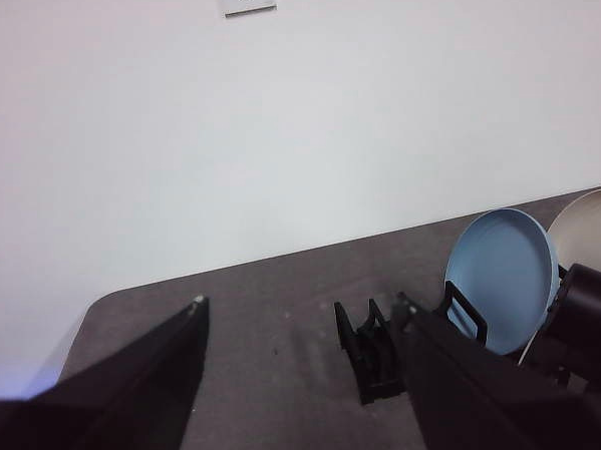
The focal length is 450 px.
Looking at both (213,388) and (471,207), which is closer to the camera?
(213,388)

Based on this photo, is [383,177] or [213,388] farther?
[383,177]

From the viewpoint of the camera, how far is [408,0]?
0.78 m

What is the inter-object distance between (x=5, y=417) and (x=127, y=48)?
2.654ft

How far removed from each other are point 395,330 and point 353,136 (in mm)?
777

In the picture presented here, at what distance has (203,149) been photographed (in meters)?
0.84

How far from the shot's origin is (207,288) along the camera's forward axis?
35.22 inches

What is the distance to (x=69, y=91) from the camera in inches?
30.39

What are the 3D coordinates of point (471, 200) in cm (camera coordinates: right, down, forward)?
(36.4, -5.2, 97.5)

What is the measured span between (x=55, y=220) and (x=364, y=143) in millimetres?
605

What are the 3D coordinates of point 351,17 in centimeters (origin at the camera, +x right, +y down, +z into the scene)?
(8.8, -35.8, 78.2)

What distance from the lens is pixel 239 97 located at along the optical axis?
813 mm

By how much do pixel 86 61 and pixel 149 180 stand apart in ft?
0.74

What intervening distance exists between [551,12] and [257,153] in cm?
59.5

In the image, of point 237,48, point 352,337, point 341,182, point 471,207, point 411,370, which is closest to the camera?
point 411,370

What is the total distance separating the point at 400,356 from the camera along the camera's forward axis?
124 mm

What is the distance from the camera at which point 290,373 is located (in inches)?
26.04

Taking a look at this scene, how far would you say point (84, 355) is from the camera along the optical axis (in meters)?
0.78

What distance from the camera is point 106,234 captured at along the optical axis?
88.8 centimetres

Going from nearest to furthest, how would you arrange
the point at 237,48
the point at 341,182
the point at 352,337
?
the point at 352,337 → the point at 237,48 → the point at 341,182

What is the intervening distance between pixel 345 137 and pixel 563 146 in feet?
1.52

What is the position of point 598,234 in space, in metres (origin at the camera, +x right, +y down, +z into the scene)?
(0.429, 0.013, 0.659)
